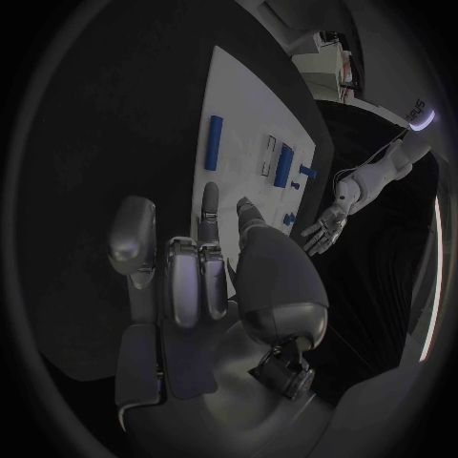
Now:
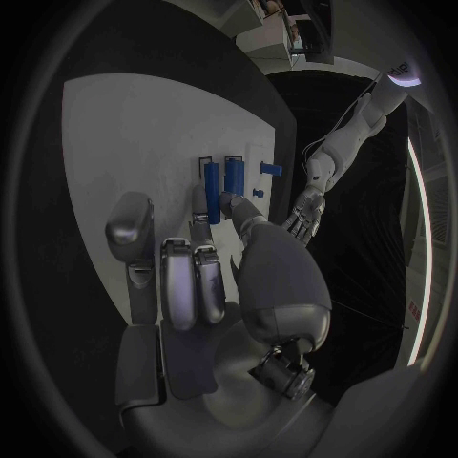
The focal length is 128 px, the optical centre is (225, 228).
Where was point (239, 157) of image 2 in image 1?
[290, 149]
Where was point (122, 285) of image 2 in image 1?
[202, 186]
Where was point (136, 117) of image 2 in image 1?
[243, 92]
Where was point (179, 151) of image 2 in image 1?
[259, 125]
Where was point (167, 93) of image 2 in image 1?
[259, 88]
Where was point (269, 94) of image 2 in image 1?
[315, 116]
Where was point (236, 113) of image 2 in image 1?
[292, 119]
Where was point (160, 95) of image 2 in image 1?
[256, 88]
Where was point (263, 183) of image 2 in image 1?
[300, 180]
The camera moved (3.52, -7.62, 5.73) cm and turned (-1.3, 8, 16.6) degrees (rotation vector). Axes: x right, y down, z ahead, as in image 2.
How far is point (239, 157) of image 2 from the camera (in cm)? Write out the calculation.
Match in image 1: (290, 149)
Lens distortion: too large to triangulate
Estimated depth ≈ 16.8 cm
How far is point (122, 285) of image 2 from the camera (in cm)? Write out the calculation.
Match in image 1: (202, 186)
Lens distortion: too large to triangulate
Estimated depth ≈ 9.3 cm
